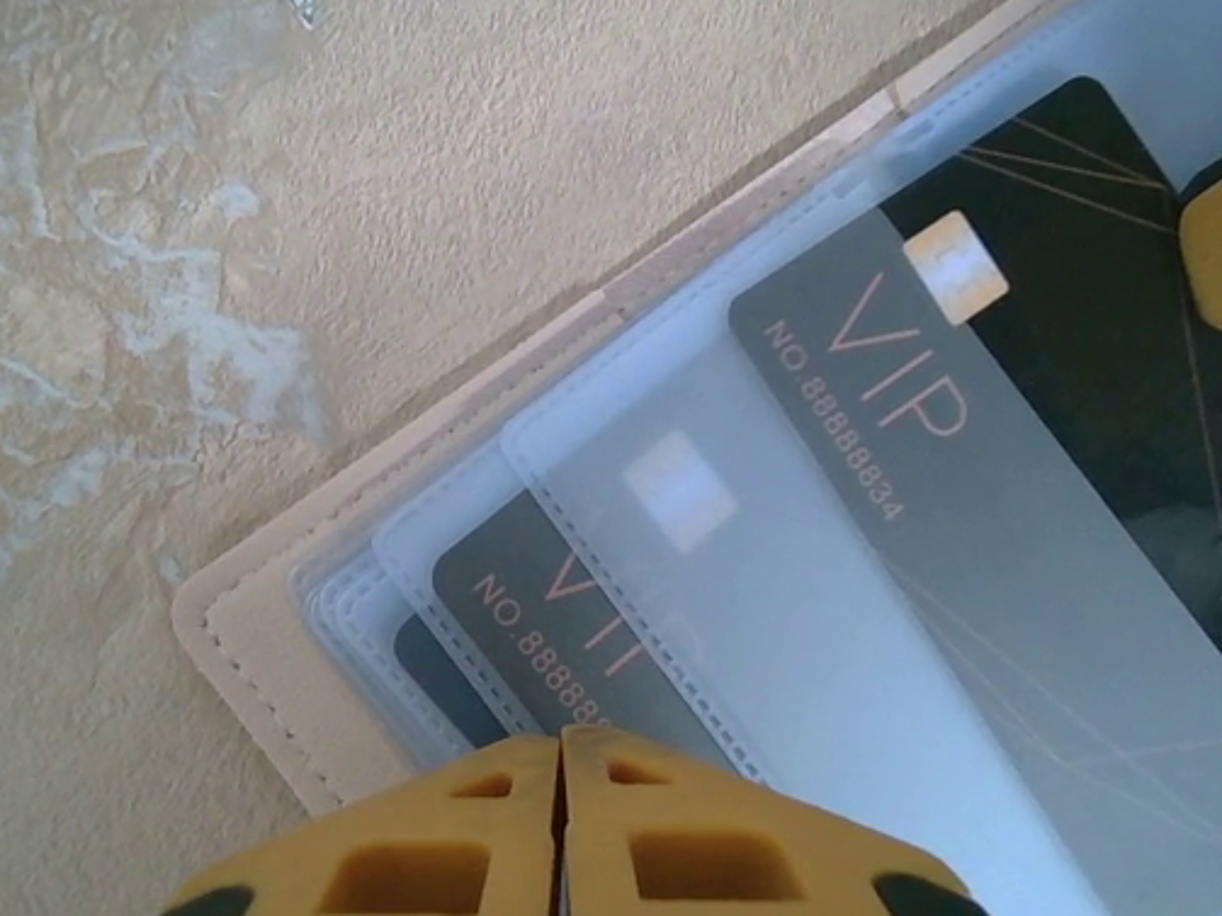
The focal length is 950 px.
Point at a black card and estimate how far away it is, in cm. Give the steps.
Location: (511, 581)
Edges: (523, 702), (626, 625)
Apparent size = sqrt((626 - 523)^2 + (702 - 625)^2) = 129 px
Actual size: about 1.4 cm
Distance from the camera = focal length * actual size / apparent size = 950 * 1.4 / 129 = 10.3 cm
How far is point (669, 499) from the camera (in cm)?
10.5
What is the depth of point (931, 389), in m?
0.109
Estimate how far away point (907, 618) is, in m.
0.108
